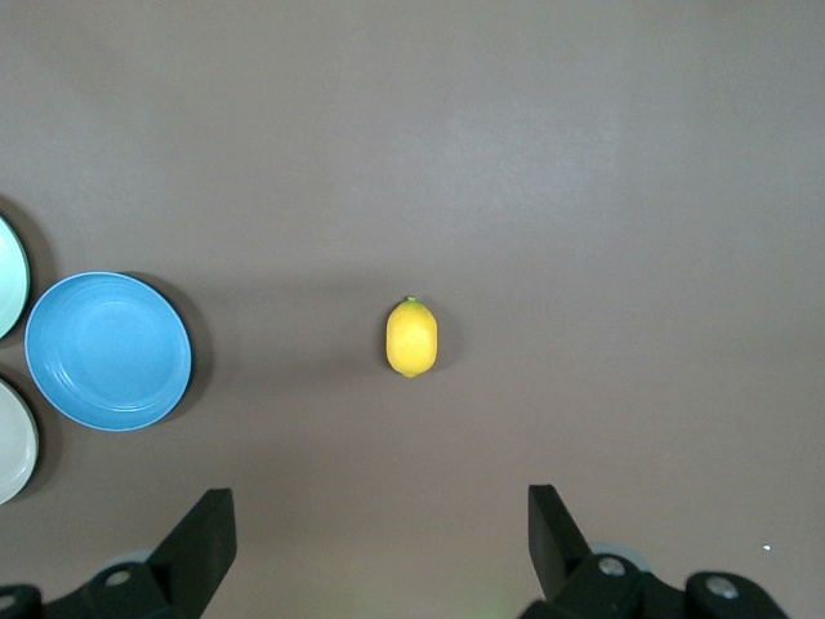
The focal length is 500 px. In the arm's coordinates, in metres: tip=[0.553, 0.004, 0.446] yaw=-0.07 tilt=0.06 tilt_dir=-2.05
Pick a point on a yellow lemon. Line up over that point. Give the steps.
Yellow lemon: pixel (410, 325)
Where the gripper would land: (411, 299)
Offset right in the picture ≈ -0.001 m
Offset up in the picture ≈ -0.024 m
Picture right, in the arm's axes = (cos(yaw), sin(yaw)) = (cos(-0.07), sin(-0.07)) = (0.998, -0.070)
Picture up, in the arm's axes = (-sin(yaw), cos(yaw)) = (0.070, 0.998)
Move = offset right × picture right + offset up × picture up = -0.001 × (0.998, -0.070) + (-0.024) × (0.070, 0.998) = (-0.003, -0.024) m
Goal = tip + move = (0.553, 0.004) + (-0.003, -0.024) = (0.550, -0.020) m
Length of the move = √((-0.003)² + (-0.024)²) = 0.024 m
Lined up before moving (within 0.02 m)? 0.024 ≥ 0.02, so no
